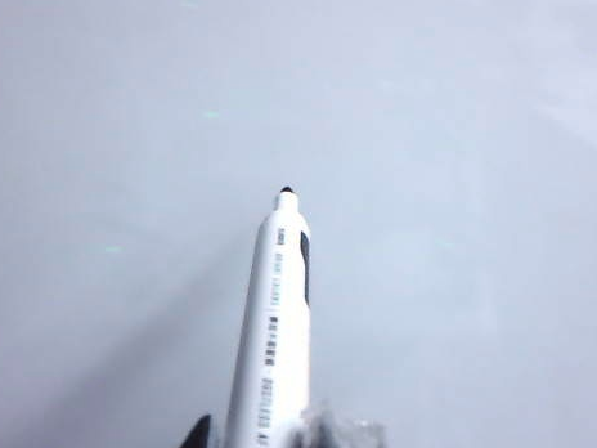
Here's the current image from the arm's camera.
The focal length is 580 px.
the surface at <23, 343> distance from viewpoint: 24.4 cm
measured distance the surface at <277, 381> to the surface at <278, 317>: 1.8 cm
distance camera to the surface at <278, 317>: 12.9 cm
nearer the camera, the surface at <277, 381> or the surface at <22, 298>: The surface at <277, 381>
the surface at <22, 298> to the surface at <23, 343> straight line: 1.8 cm
